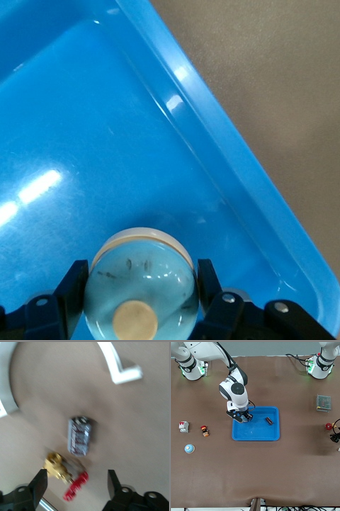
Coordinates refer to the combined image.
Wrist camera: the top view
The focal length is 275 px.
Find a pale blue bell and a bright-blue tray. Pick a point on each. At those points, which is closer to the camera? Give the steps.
Pale blue bell: at (141, 279), depth: about 11.9 cm
Bright-blue tray: at (74, 127), depth: about 17.6 cm
Compare the depths: 11.9 < 17.6
Closer to the camera: pale blue bell
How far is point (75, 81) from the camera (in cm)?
17.4
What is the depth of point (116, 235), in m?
0.148
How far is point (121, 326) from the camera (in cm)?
11.1
